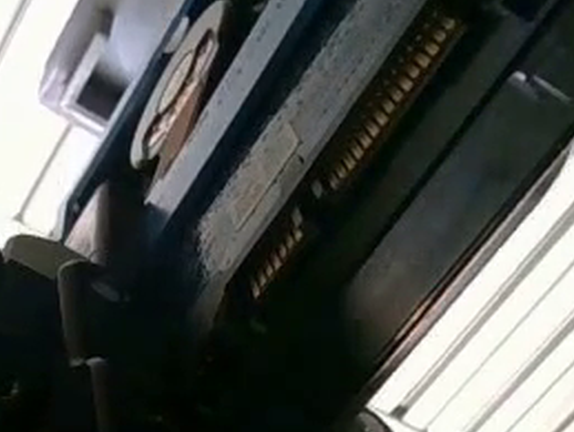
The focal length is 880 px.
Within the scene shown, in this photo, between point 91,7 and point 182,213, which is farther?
point 91,7

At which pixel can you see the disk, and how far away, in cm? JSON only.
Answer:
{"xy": [406, 78], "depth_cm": 10.9}

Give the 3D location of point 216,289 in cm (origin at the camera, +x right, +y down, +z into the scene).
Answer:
(-1.0, 1.0, 11.9)

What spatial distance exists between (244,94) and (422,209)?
0.144ft

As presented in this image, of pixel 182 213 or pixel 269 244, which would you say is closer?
pixel 269 244

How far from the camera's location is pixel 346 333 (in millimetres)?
114

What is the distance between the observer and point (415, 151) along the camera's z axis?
0.357 ft

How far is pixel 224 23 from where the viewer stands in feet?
0.581

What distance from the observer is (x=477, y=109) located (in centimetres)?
10.6

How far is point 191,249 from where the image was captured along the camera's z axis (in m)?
0.134

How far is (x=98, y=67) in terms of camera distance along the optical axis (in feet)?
1.171

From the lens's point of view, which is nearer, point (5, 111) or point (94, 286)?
point (94, 286)

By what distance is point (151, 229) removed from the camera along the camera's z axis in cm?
14.6

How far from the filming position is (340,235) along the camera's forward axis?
11.3 cm

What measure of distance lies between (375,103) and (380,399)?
0.358 m

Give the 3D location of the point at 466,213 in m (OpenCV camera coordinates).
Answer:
(0.021, 0.000, 0.108)

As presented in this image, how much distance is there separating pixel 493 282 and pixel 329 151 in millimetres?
334

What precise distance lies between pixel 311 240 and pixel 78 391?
36 mm
